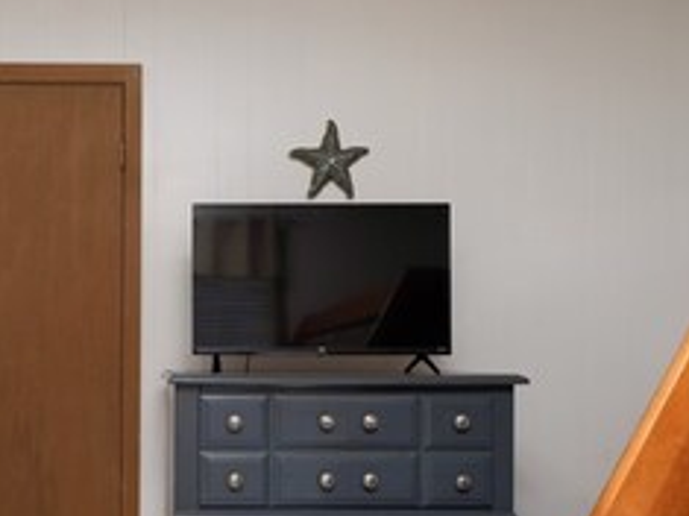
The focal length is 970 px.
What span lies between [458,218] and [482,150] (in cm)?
24

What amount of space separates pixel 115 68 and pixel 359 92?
82 centimetres

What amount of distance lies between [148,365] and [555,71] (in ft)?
5.51

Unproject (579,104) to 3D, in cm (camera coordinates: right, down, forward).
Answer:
(74, -50, 354)

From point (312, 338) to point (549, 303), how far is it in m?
0.92

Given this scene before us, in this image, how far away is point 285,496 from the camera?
8.56ft

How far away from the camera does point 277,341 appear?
2940 millimetres

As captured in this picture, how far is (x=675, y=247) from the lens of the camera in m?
3.57

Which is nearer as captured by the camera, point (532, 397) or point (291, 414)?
point (291, 414)

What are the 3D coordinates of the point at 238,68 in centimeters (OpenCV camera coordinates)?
(-37, -63, 329)

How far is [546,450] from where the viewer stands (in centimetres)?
343

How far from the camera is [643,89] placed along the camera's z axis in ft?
11.8

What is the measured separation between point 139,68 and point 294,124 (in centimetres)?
55

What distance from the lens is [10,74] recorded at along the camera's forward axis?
3.11 meters

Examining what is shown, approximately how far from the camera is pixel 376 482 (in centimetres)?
266

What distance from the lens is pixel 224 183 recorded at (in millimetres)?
3243

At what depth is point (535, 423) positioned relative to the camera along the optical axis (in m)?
3.43

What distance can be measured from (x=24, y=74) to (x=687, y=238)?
228 centimetres

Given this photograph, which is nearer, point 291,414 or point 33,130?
point 291,414

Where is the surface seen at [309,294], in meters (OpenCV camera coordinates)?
(-0.12, 0.11, 2.97)

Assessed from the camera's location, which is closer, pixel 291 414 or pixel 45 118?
pixel 291 414
